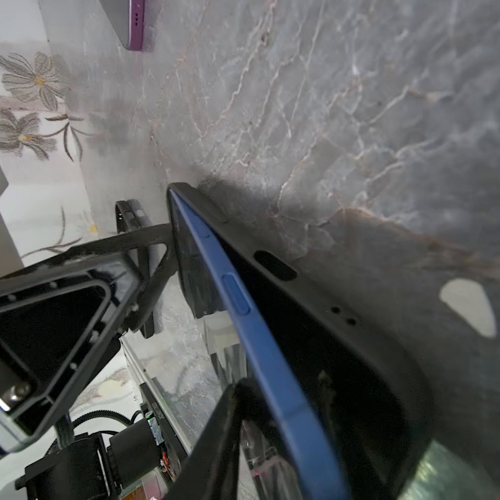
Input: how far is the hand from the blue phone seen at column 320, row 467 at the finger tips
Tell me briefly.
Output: Straight-line range from the fingertips to the blue phone seen at column 320, row 467: 4.5 centimetres.
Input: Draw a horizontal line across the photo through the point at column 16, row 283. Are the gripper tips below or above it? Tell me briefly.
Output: The gripper tips appear below the point at column 16, row 283 in the photo.
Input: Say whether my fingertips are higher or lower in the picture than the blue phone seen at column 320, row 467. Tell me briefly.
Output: In the picture, the fingertips appear higher than the blue phone seen at column 320, row 467.
